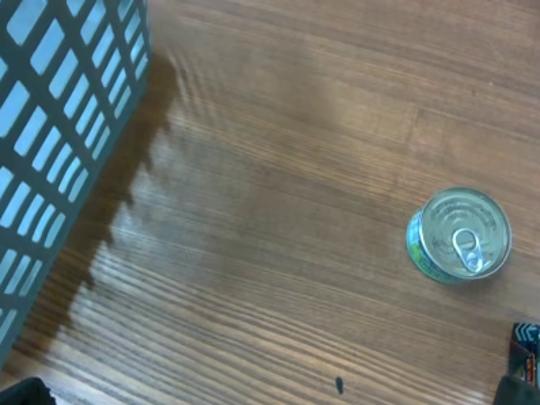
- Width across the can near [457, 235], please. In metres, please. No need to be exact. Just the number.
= 0.08
